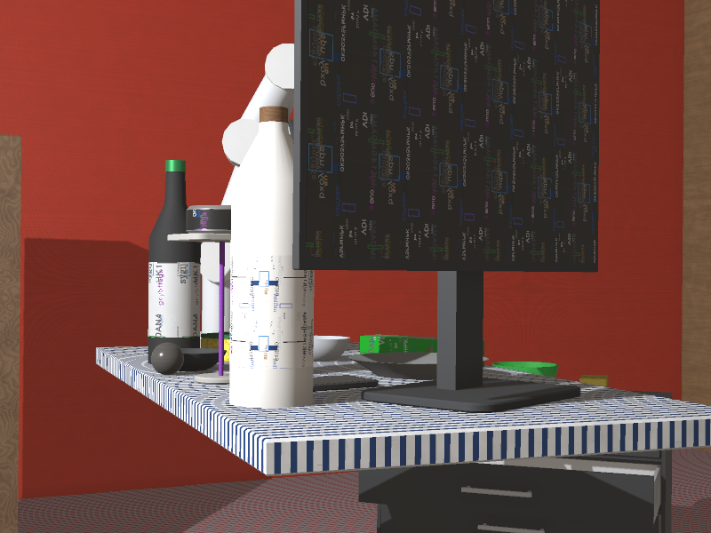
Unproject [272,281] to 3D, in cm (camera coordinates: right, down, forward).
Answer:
(-8.4, 1.5, 106.3)

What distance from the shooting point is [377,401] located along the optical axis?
1.111 metres

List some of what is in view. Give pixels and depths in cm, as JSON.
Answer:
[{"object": "ball", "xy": [167, 358], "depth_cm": 136.1}, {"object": "bottle", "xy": [173, 270], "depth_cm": 152.2}, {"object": "plate", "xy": [401, 369], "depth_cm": 133.2}, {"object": "monitor", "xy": [448, 160], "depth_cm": 111.6}]

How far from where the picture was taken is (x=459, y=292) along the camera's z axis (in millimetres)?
1151

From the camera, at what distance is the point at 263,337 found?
106.3 cm

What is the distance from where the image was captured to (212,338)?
1591 mm

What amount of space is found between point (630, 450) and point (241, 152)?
88.3 centimetres

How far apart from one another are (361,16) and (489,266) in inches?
13.10

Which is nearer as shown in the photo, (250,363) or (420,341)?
(250,363)

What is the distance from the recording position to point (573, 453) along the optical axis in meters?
0.969

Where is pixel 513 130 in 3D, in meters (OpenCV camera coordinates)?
(0.184, -0.159, 1.219)

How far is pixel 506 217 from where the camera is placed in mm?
1208

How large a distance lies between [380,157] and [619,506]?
5.130ft

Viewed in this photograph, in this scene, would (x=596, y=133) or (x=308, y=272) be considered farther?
(x=596, y=133)

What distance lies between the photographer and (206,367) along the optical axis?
1.437 metres

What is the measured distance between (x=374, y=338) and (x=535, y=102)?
48.6 cm

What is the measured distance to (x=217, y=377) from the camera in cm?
127.4
